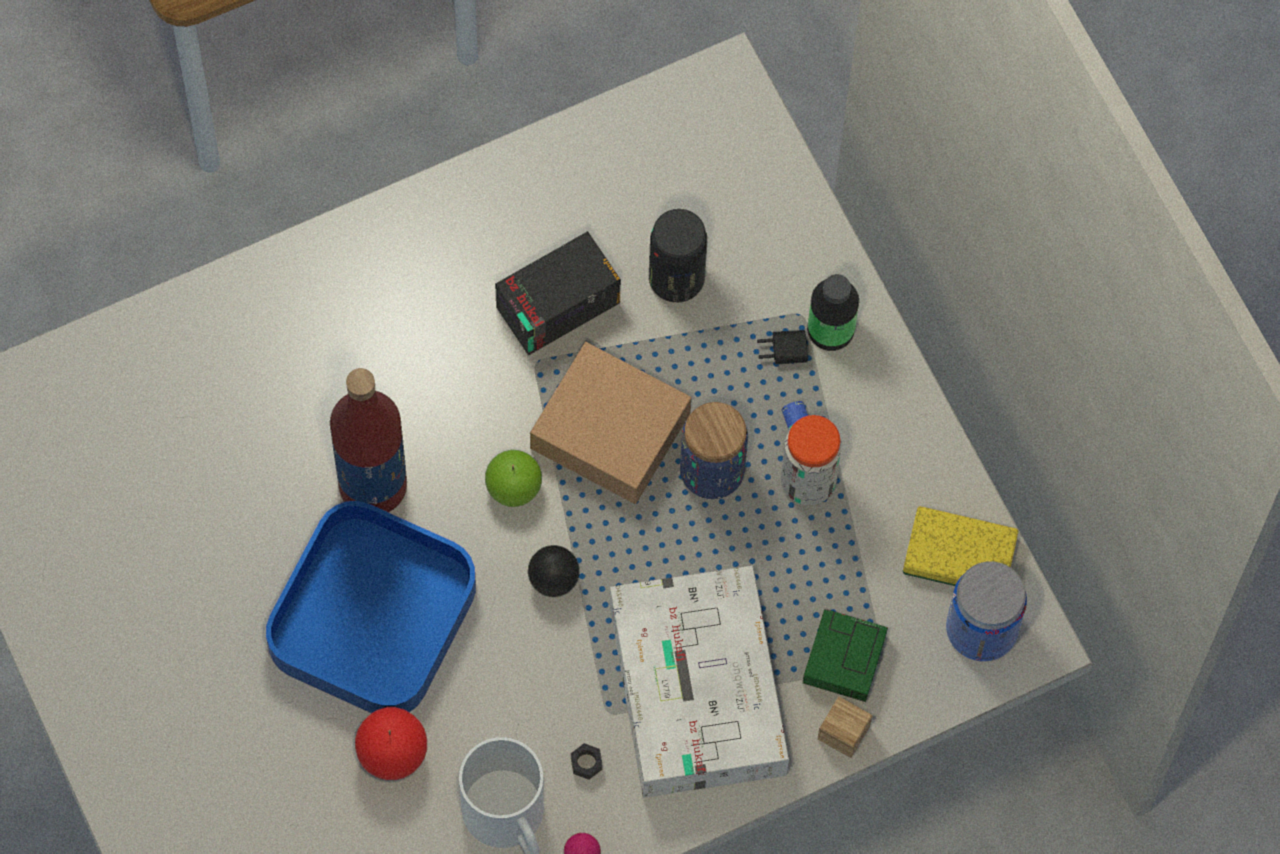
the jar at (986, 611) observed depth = 4.55 m.
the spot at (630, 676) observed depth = 4.57 m.
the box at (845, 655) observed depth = 4.62 m.
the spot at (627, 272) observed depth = 4.81 m.
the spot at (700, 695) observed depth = 4.57 m.
